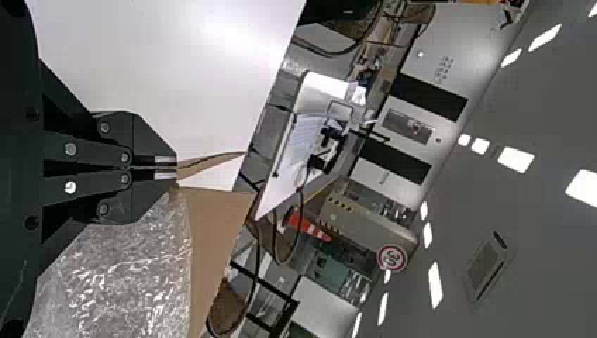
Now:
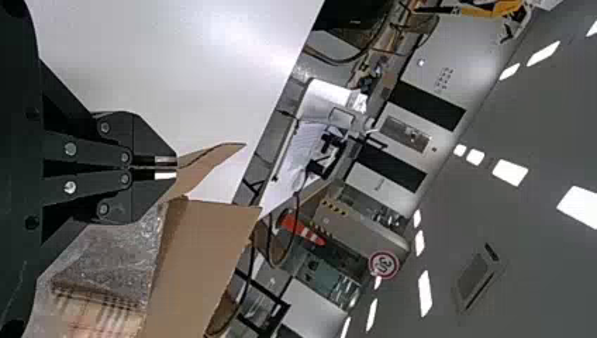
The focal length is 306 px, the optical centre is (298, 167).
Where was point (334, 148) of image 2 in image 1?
[334, 142]
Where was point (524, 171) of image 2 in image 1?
[530, 157]
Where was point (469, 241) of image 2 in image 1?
[477, 231]
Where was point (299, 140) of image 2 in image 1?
[297, 134]
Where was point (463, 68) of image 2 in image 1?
[464, 57]
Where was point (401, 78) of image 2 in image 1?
[401, 70]
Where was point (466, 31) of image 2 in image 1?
[465, 19]
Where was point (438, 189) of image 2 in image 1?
[444, 180]
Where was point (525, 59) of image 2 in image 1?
[527, 45]
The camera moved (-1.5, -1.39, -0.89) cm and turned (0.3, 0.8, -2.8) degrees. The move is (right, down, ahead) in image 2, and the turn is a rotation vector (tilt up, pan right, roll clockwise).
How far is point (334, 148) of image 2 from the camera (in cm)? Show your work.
In image 1: (334, 142)
Lens distortion: small
With the camera's turn undone = (334, 142) rotated by (-0.3, -0.8, 2.8) degrees = (331, 145)
Parallax in x = 331 - 334 = -3 px, too small to triangulate
Depth ≈ 139.8 cm
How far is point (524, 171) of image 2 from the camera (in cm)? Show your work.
In image 1: (530, 157)
Lens distortion: small
With the camera's turn undone = (530, 157) rotated by (-0.3, -0.8, 2.8) degrees = (523, 170)
Parallax in x = 523 - 524 = -1 px, too small to triangulate
Depth ≈ 411.8 cm
